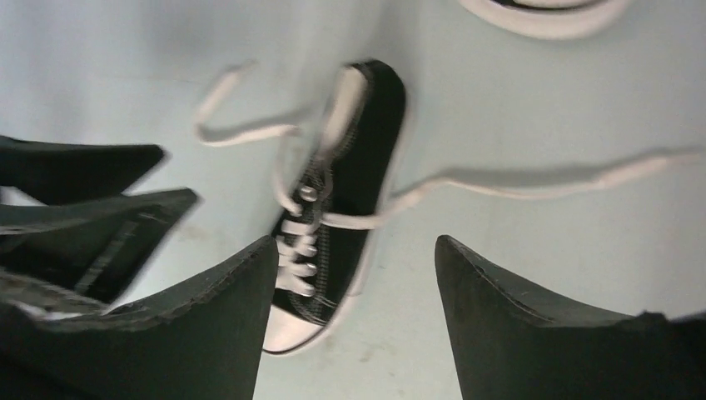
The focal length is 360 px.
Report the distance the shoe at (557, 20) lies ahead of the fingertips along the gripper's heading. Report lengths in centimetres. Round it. 15 centimetres
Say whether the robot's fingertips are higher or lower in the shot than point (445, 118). lower
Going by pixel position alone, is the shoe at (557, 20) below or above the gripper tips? above
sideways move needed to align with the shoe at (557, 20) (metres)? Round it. 0.13 metres to the right
